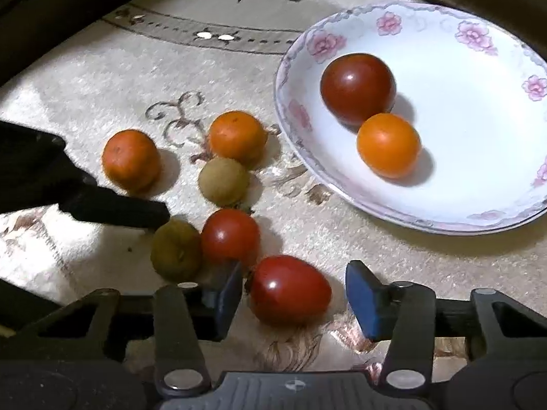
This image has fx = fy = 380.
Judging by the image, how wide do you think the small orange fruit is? 3.4 cm
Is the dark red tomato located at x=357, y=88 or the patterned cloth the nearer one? the dark red tomato
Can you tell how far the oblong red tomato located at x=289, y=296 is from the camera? 14.5 cm
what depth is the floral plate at 19.4 cm
